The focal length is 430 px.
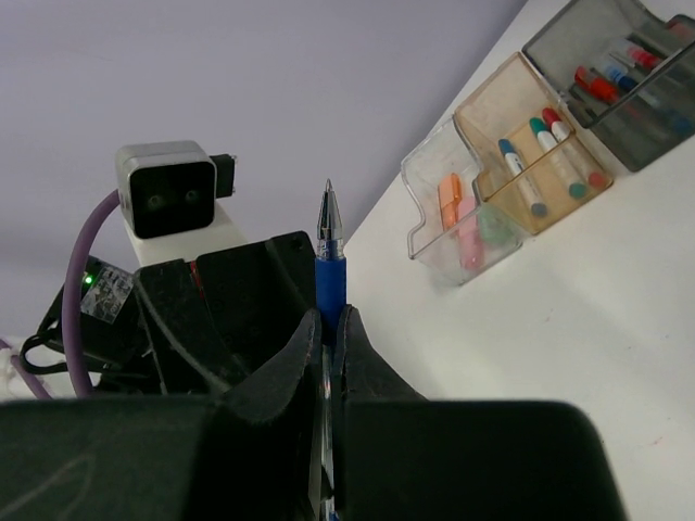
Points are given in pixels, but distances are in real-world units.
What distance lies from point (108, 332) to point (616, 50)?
459 mm

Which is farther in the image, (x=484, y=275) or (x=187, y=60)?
(x=187, y=60)

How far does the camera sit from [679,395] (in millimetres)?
225

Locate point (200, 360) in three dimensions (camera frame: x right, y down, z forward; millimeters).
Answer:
(-59, 38, 169)

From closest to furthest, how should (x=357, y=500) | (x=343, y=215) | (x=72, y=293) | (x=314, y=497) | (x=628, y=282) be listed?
(x=357, y=500), (x=314, y=497), (x=72, y=293), (x=628, y=282), (x=343, y=215)

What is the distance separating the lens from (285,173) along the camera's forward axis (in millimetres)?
621

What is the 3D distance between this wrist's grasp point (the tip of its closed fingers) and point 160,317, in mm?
78

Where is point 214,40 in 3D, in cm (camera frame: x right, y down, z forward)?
(-16.8, -27.6, 52.7)

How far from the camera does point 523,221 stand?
348mm

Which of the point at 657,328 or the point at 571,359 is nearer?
the point at 657,328

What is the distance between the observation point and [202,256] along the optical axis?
0.201 m

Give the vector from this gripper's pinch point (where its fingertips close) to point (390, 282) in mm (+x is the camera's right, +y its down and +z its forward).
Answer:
(53, 3, 358)

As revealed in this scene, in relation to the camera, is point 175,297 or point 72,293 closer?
point 175,297

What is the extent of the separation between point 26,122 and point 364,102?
1.395ft

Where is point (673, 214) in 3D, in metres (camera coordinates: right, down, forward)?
(0.210, -0.032, 0.274)

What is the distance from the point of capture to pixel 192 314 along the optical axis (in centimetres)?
18.1

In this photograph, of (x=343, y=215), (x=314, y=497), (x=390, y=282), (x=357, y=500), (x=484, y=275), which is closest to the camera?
(x=357, y=500)

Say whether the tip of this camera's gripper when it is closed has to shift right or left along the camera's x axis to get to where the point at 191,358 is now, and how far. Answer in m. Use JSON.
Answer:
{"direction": "left", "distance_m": 0.057}

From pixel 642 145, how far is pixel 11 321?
79.3 cm

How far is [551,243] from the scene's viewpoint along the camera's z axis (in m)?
0.343

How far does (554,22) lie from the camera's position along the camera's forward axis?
378 millimetres

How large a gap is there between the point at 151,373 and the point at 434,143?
0.355 metres

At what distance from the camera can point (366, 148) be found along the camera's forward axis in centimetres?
62.9

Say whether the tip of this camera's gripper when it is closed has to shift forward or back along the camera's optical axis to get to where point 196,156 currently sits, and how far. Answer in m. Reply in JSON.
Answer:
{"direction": "forward", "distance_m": 0.057}

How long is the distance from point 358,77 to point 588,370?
1.542ft

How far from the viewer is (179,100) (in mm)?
548

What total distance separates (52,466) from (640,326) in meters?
0.302
